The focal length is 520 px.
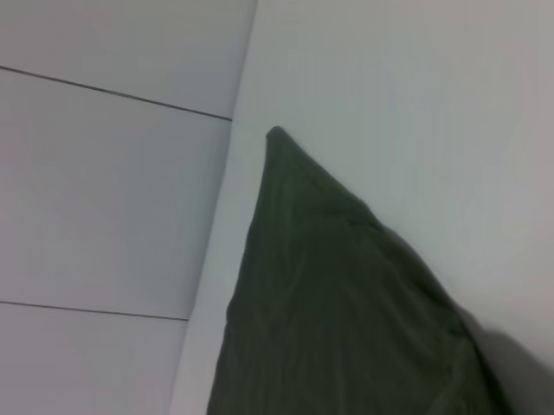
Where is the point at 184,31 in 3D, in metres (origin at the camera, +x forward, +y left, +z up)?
(0.844, 0.156, 0.283)

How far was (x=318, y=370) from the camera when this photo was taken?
418 mm

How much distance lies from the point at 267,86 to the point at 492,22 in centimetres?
46.3

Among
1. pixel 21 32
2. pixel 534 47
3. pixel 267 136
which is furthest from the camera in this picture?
pixel 21 32

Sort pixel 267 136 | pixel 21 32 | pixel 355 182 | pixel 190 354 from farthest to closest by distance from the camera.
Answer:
pixel 190 354
pixel 21 32
pixel 267 136
pixel 355 182

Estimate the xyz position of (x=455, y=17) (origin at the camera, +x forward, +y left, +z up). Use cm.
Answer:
(31.6, -10.3, 11.4)

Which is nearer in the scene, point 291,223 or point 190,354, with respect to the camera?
point 291,223

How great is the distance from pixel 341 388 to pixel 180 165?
24.13 inches

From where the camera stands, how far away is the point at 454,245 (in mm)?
284

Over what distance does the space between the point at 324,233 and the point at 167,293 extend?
2.001 feet

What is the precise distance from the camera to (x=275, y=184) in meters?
0.599

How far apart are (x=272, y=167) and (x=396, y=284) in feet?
1.061

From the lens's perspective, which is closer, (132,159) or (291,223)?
(291,223)

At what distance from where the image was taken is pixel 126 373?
3.348ft

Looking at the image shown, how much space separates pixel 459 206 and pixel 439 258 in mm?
32

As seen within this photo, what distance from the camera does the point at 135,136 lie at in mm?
879

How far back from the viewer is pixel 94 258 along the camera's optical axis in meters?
0.932

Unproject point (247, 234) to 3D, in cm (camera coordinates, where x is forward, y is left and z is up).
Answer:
(69.1, 4.7, -3.5)

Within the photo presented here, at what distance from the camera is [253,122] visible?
767 mm

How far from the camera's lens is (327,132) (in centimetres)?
48.0

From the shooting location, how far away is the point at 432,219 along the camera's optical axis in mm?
307

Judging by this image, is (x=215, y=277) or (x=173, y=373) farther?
(x=173, y=373)

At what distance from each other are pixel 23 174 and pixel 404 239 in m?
0.728
